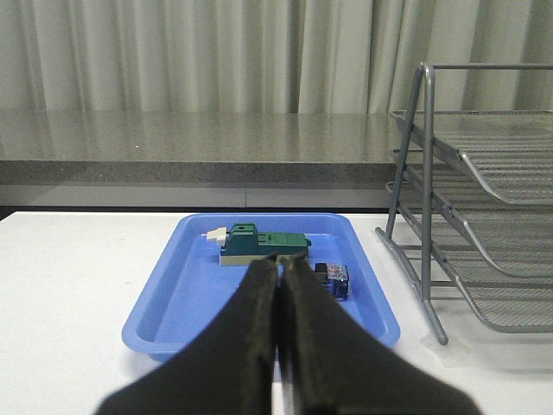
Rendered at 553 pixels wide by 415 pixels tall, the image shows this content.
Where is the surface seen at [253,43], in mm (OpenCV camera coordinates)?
(-68, -420, 1234)

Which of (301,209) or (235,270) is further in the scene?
(301,209)

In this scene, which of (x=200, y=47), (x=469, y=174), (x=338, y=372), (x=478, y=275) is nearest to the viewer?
(x=338, y=372)

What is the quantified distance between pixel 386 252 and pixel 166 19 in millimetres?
975

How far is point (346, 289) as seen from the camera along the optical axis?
1.587ft

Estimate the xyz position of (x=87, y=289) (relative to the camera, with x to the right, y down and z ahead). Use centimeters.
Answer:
(-23.0, 12.2, 51.8)

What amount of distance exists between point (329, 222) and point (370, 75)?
738mm

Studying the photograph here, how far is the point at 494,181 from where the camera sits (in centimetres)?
42.0

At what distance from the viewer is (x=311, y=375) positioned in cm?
6.5

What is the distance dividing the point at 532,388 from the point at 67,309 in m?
0.470

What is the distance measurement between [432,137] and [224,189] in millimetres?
399

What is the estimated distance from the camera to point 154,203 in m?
0.764

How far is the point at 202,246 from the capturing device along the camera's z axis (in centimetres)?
61.6

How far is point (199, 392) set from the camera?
2.40 inches

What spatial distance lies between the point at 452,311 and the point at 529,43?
1.055 meters

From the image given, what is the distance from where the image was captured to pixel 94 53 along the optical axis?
1234mm

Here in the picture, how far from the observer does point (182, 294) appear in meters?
0.500

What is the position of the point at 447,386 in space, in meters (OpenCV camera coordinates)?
(0.024, 0.029, 0.061)

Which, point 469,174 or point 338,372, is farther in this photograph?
point 469,174

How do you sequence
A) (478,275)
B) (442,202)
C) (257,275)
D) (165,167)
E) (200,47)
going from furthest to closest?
(200,47), (165,167), (478,275), (442,202), (257,275)

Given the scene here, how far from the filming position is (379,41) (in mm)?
1214

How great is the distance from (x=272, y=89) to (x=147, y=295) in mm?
933

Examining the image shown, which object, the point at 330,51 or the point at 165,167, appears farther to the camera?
the point at 330,51
